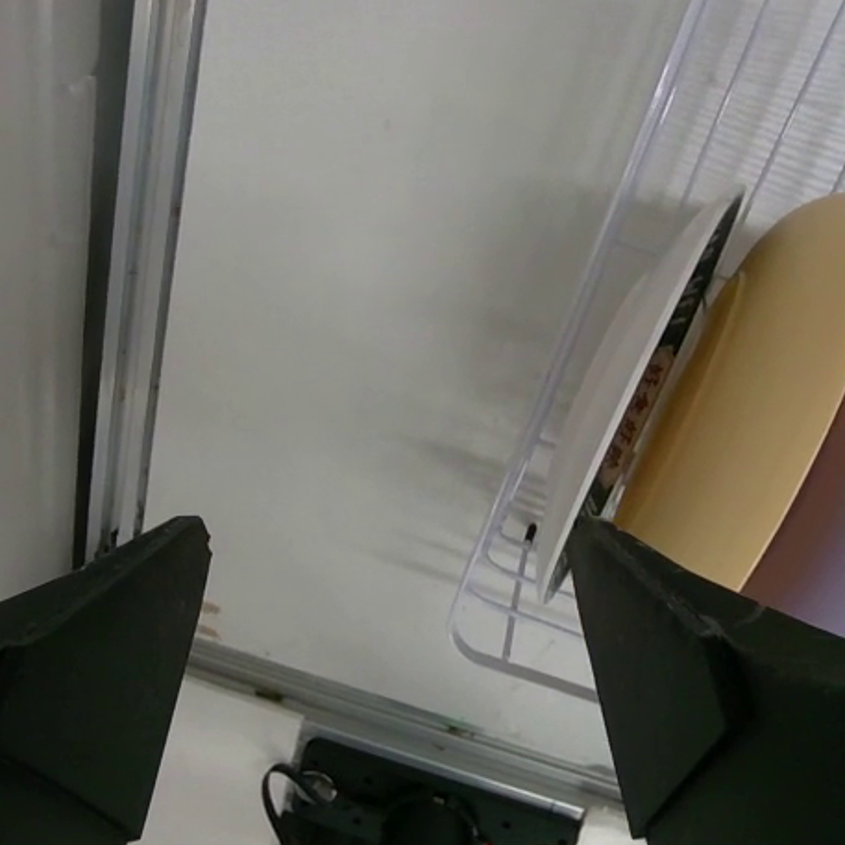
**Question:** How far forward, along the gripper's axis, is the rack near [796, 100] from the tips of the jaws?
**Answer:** Only counting the approach direction, the rack near [796, 100] is forward of the fingertip plane by 25.3 centimeters.

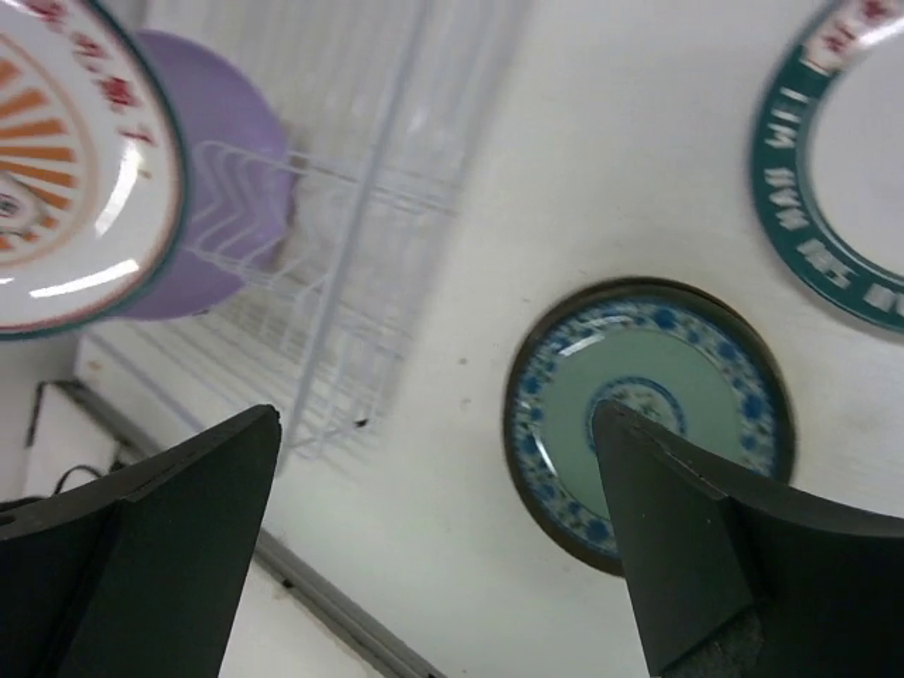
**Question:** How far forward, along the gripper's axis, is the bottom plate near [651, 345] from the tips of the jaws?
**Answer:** Only counting the approach direction, the bottom plate near [651, 345] is forward of the fingertip plane by 10.7 centimeters.

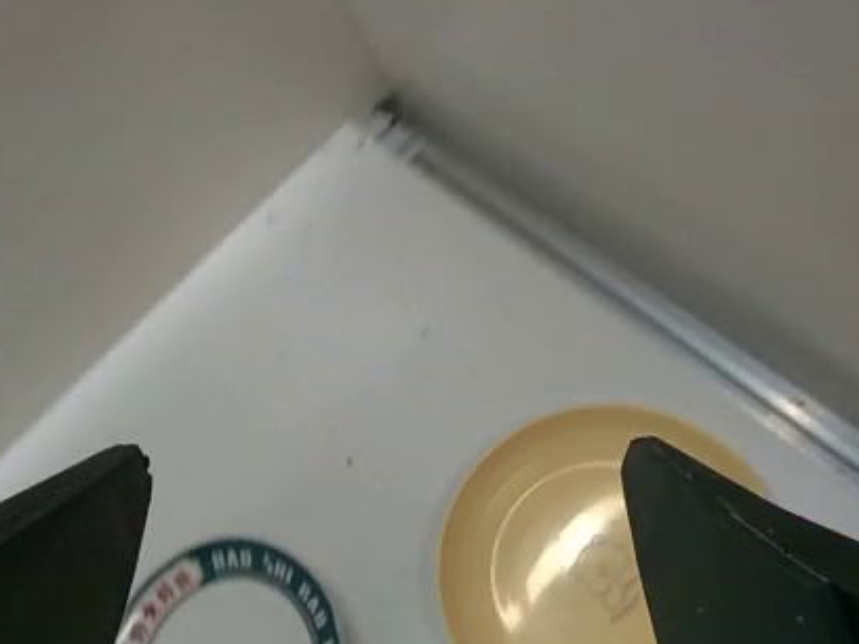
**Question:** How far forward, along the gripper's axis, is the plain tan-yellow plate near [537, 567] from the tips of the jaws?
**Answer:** Only counting the approach direction, the plain tan-yellow plate near [537, 567] is forward of the fingertip plane by 14.3 centimeters.

